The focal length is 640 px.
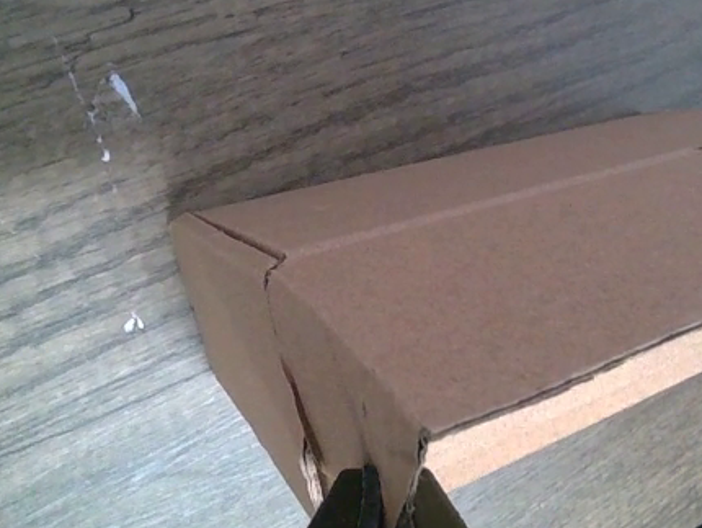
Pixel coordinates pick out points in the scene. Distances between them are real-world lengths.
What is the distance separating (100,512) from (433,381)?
0.495ft

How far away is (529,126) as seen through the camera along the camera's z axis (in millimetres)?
227

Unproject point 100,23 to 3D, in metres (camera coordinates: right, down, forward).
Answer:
(-0.066, -0.063, 0.171)

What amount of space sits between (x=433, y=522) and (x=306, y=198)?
117mm

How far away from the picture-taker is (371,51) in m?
0.200

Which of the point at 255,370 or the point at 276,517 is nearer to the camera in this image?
the point at 255,370

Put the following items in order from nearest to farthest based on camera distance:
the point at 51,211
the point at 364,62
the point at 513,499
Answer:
1. the point at 51,211
2. the point at 364,62
3. the point at 513,499

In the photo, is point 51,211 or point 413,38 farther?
point 413,38

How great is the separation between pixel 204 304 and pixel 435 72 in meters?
0.106

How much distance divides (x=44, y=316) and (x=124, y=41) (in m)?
0.077

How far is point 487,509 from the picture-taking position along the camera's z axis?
0.246 m

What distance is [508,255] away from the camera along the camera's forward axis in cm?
10.7

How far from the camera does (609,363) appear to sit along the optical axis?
7.7cm

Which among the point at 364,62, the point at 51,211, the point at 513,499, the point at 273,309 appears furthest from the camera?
the point at 513,499

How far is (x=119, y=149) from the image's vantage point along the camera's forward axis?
0.581ft

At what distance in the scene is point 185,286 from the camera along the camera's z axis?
189 millimetres

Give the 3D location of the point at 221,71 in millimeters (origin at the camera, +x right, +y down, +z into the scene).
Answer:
(-37, -55, 184)

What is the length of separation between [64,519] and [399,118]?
15.6 cm

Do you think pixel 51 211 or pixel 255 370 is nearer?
pixel 255 370

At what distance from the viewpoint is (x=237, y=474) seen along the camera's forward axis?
0.204 m

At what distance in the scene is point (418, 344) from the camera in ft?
0.281

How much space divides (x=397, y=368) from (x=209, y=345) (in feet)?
0.370

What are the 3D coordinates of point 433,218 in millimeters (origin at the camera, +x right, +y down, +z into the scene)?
(17, -9, 127)
